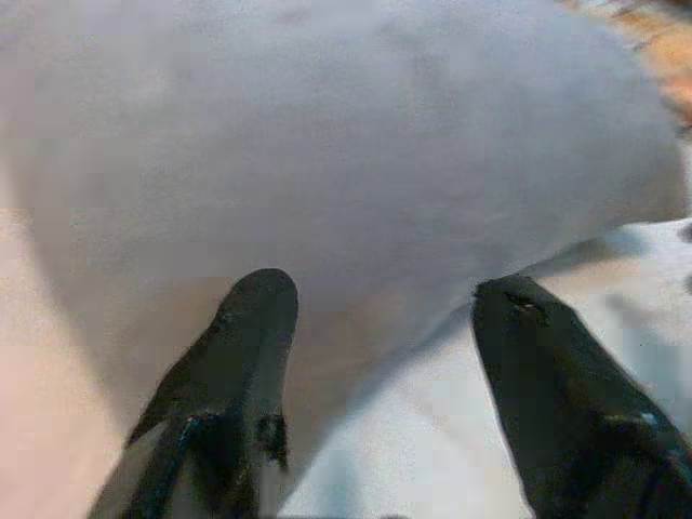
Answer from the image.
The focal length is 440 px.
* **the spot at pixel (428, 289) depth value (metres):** 0.17
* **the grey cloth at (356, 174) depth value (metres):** 0.15
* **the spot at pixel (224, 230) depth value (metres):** 0.13
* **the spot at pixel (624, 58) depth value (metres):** 0.23
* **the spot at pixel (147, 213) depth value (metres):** 0.13
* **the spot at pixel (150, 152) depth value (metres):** 0.14
